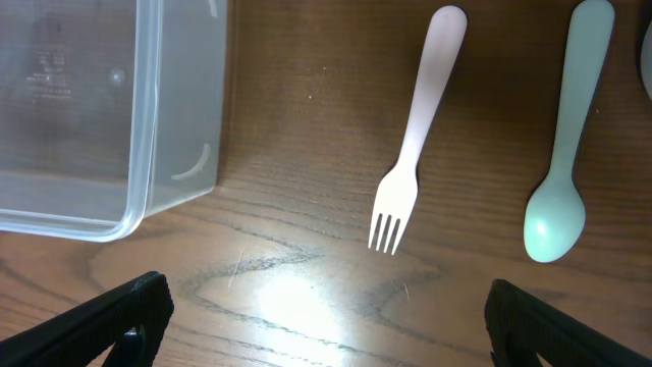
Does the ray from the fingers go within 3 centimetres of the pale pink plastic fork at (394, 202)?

no

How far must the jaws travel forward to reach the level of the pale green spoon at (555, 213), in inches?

4.1 inches

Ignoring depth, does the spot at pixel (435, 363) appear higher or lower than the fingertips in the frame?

lower

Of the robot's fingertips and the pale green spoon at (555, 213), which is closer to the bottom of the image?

the robot's fingertips

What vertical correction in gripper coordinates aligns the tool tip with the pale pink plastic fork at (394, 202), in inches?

1.3 inches down

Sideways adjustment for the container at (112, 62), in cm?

15.7 centimetres left

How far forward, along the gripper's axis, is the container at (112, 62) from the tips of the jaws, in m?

0.184 metres

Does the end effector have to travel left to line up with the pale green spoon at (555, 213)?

no

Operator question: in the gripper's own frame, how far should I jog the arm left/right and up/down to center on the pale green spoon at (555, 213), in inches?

5.6 inches right; 1.2 inches down

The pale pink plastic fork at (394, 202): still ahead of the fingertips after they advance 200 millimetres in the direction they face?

no

